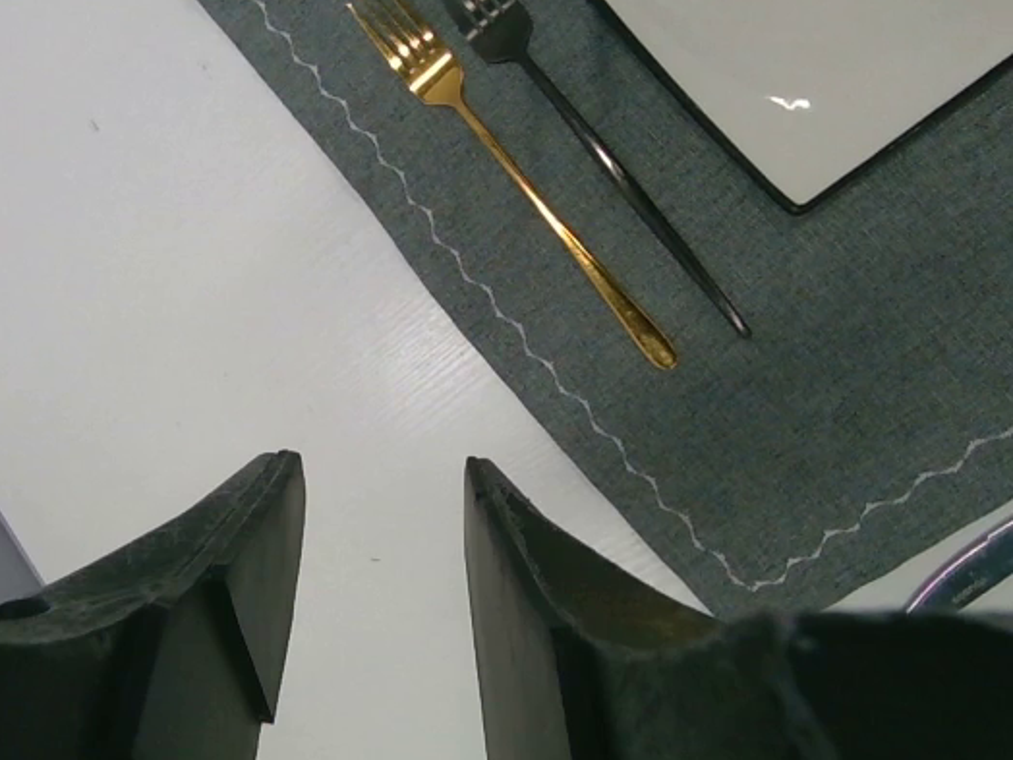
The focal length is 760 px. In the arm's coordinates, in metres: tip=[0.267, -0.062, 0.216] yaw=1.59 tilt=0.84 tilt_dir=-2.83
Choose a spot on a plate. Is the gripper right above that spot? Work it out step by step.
Plate: at (812, 33)
Going straight down, the gripper lands at: (537, 380)
Gap right in the picture ≈ 0.105 m
Gap up in the picture ≈ 0.137 m
Picture right, in the arm's axes = (cos(yaw), sin(yaw)) = (cos(1.59), sin(1.59)) = (-0.019, 1.000)
Picture up, in the arm's axes = (-sin(yaw), cos(yaw)) = (-1.000, -0.019)
Move = gap right × picture right + gap up × picture up = 0.105 × (-0.019, 1.000) + 0.137 × (-1.000, -0.019) = (-0.139, 0.102) m
Target = tip + move = (0.267, -0.062) + (-0.139, 0.102) = (0.128, 0.040) m
Length of the move = √((-0.139)² + 0.102²) = 0.172 m
Lined up (within 0.02 m)? 0.172 ≥ 0.02, so no
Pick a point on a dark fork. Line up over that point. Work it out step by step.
Dark fork: at (486, 10)
Going straight down, the gripper lands at: (537, 380)
Gap right in the picture ≈ -0.024 m
Gap up in the picture ≈ 0.162 m
Picture right, in the arm's axes = (cos(yaw), sin(yaw)) = (cos(1.59), sin(1.59)) = (-0.019, 1.000)
Picture up, in the arm's axes = (-sin(yaw), cos(yaw)) = (-1.000, -0.019)
Move = gap right × picture right + gap up × picture up = -0.024 × (-0.019, 1.000) + 0.162 × (-1.000, -0.019) = (-0.162, -0.027) m
Target = tip + move = (0.267, -0.062) + (-0.162, -0.027) = (0.105, -0.089) m
Length of the move = √((-0.162)² + (-0.027)²) = 0.164 m
Lined up already (within 0.02 m)? 0.164 ≥ 0.02, so no
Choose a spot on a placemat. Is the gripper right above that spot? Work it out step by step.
Placemat: at (805, 455)
Going straight down, the gripper lands at: (537, 380)
Gap right in the picture ≈ 0.111 m
Gap up in the picture ≈ -0.027 m
Picture right, in the arm's axes = (cos(yaw), sin(yaw)) = (cos(1.59), sin(1.59)) = (-0.019, 1.000)
Picture up, in the arm's axes = (-sin(yaw), cos(yaw)) = (-1.000, -0.019)
Move = gap right × picture right + gap up × picture up = 0.111 × (-0.019, 1.000) + (-0.027) × (-1.000, -0.019) = (0.025, 0.112) m
Target = tip + move = (0.267, -0.062) + (0.025, 0.112) = (0.292, 0.050) m
Length of the move = √(0.025² + 0.112²) = 0.115 m
Lined up (within 0.02 m)? 0.115 ≥ 0.02, so no
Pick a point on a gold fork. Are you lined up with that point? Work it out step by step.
Gold fork: at (401, 33)
Going straight down, the gripper lands at: (537, 380)
Gap right in the picture ≈ -0.063 m
Gap up in the picture ≈ 0.156 m
Picture right, in the arm's axes = (cos(yaw), sin(yaw)) = (cos(1.59), sin(1.59)) = (-0.019, 1.000)
Picture up, in the arm's axes = (-sin(yaw), cos(yaw)) = (-1.000, -0.019)
Move = gap right × picture right + gap up × picture up = -0.063 × (-0.019, 1.000) + 0.156 × (-1.000, -0.019) = (-0.155, -0.066) m
Target = tip + move = (0.267, -0.062) + (-0.155, -0.066) = (0.112, -0.128) m
Length of the move = √((-0.155)² + (-0.066)²) = 0.168 m
Lined up (within 0.02 m)? 0.168 ≥ 0.02, so no
